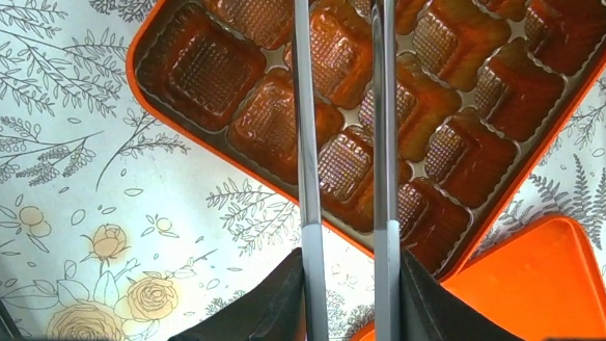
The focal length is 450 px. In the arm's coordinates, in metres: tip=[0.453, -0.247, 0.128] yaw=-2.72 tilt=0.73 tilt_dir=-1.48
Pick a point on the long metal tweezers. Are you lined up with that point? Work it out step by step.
Long metal tweezers: at (307, 198)
Spot straight below the gripper: (319, 217)
Error right in the image ≈ -0.016 m
Error up in the image ≈ 0.023 m
Image right, in the arm's axes = (cos(yaw), sin(yaw)) = (cos(-2.72), sin(-2.72)) = (-0.912, -0.409)
Image up, in the arm's axes = (-sin(yaw), cos(yaw)) = (0.409, -0.912)
Move = error right × image right + error up × image up = -0.016 × (-0.912, -0.409) + 0.023 × (0.409, -0.912) = (0.024, -0.014) m
Goal = tip + move = (0.453, -0.247) + (0.024, -0.014) = (0.477, -0.261) m
Distance to move = √(0.024² + (-0.014)²) = 0.028 m
Lined up (within 0.02 m)? 0.028 ≥ 0.02, so no
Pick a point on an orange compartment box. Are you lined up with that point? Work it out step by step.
Orange compartment box: at (512, 12)
Spot straight below the gripper: (319, 217)
Error right in the image ≈ 0.105 m
Error up in the image ≈ 0.099 m
Image right, in the arm's axes = (cos(yaw), sin(yaw)) = (cos(-2.72), sin(-2.72)) = (-0.912, -0.409)
Image up, in the arm's axes = (-sin(yaw), cos(yaw)) = (0.409, -0.912)
Move = error right × image right + error up × image up = 0.105 × (-0.912, -0.409) + 0.099 × (0.409, -0.912) = (-0.055, -0.133) m
Goal = tip + move = (0.453, -0.247) + (-0.055, -0.133) = (0.398, -0.380) m
Distance to move = √((-0.055)² + (-0.133)²) = 0.144 m
Lined up (within 0.02 m)? 0.144 ≥ 0.02, so no
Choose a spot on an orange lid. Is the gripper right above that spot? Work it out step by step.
Orange lid: at (530, 284)
Spot straight below the gripper: (319, 217)
Error right in the image ≈ 0.160 m
Error up in the image ≈ -0.069 m
Image right, in the arm's axes = (cos(yaw), sin(yaw)) = (cos(-2.72), sin(-2.72)) = (-0.912, -0.409)
Image up, in the arm's axes = (-sin(yaw), cos(yaw)) = (0.409, -0.912)
Move = error right × image right + error up × image up = 0.160 × (-0.912, -0.409) + (-0.069) × (0.409, -0.912) = (-0.174, -0.003) m
Goal = tip + move = (0.453, -0.247) + (-0.174, -0.003) = (0.279, -0.250) m
Distance to move = √((-0.174)² + (-0.003)²) = 0.174 m
Lined up (within 0.02 m)? 0.174 ≥ 0.02, so no
